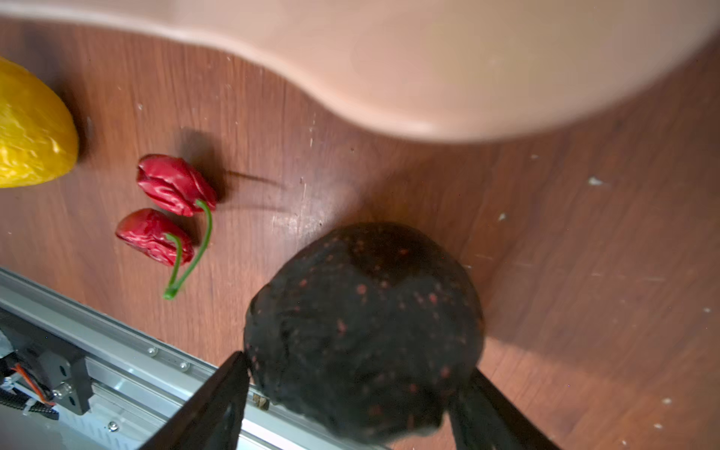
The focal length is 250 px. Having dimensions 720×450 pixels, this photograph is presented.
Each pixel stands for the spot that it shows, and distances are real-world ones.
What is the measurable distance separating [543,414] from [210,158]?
186 millimetres

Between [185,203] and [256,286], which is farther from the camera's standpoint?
[256,286]

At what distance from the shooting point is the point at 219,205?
12.3 cm

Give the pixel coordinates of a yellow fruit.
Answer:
(31, 132)

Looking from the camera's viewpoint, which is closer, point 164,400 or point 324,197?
point 324,197

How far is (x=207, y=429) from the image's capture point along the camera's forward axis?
0.227 ft

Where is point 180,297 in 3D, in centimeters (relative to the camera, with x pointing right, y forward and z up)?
(-10.2, 15.1, -4.2)

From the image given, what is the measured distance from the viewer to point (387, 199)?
0.332ft

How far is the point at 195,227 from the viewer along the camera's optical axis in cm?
13.0

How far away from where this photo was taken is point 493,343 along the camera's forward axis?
109 mm

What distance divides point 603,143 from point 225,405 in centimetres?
14.0

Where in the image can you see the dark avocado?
[362,327]

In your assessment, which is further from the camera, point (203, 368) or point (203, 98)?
point (203, 368)

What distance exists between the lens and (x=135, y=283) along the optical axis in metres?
0.158

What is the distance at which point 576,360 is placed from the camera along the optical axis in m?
0.102

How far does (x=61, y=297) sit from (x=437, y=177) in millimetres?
286

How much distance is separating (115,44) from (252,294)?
0.123m

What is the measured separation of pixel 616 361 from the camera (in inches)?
3.88

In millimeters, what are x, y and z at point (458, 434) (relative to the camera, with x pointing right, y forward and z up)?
(36, 84, -66)
